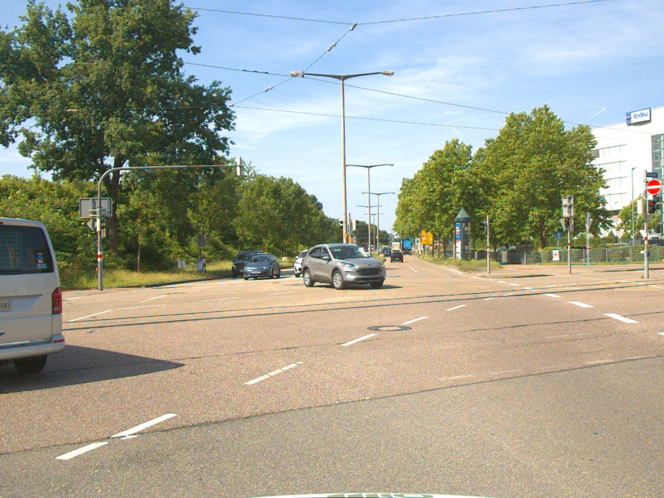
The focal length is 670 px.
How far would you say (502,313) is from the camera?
15102mm

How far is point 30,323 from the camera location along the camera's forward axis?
7719 millimetres

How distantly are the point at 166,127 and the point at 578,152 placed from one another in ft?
136

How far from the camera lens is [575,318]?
13677mm

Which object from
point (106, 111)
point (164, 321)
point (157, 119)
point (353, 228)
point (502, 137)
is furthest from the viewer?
point (502, 137)

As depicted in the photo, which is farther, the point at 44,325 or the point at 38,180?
the point at 38,180

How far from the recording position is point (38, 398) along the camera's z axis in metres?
7.45

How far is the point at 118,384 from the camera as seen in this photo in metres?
8.16

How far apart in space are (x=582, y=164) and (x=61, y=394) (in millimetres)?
66802

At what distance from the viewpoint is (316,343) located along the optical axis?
11011 millimetres

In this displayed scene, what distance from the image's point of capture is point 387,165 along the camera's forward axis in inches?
2754

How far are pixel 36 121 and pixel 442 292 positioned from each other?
104 feet

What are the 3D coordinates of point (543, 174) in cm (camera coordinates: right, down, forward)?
(2146, -720, 6762)

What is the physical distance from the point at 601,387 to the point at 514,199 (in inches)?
2494

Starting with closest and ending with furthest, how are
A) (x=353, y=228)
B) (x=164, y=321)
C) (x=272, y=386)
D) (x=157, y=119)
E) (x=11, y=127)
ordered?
(x=272, y=386) → (x=164, y=321) → (x=353, y=228) → (x=11, y=127) → (x=157, y=119)

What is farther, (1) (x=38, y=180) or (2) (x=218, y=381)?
(1) (x=38, y=180)

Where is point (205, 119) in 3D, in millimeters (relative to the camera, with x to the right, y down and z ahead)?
(-9200, -9015, 48966)

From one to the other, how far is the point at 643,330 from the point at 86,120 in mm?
39435

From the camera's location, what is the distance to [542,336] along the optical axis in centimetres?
1125

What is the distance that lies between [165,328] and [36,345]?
601cm

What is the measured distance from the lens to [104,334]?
12.9m

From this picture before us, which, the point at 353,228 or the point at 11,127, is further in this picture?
the point at 11,127

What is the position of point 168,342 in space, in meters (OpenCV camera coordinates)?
(-2.82, 1.54, 11.62)
